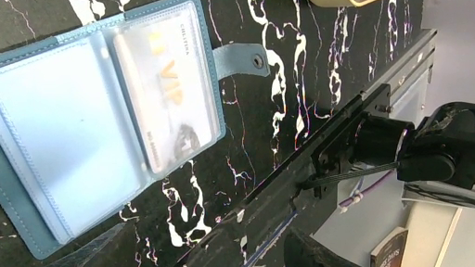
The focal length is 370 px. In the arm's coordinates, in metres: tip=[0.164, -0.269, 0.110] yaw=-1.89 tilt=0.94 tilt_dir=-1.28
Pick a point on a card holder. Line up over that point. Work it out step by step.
Card holder: pixel (73, 120)
Spot straight below the gripper: (95, 178)
Gap right in the picture ≈ -0.007 m
Gap up in the picture ≈ 0.034 m
Picture right, in the arm's axes = (cos(yaw), sin(yaw)) = (cos(-1.89), sin(-1.89)) = (-0.314, -0.949)
Picture up, in the arm's axes = (-sin(yaw), cos(yaw)) = (0.949, -0.314)
Move = gap right · picture right + gap up · picture up = -0.007 · (-0.314, -0.949) + 0.034 · (0.949, -0.314) = (0.034, -0.004) m
Goal = tip + move = (0.164, -0.269) + (0.034, -0.004) = (0.198, -0.273) m
Distance to move = √(0.034² + (-0.004)²) = 0.034 m
Already lined up (within 0.02 m)? 0.034 ≥ 0.02, so no
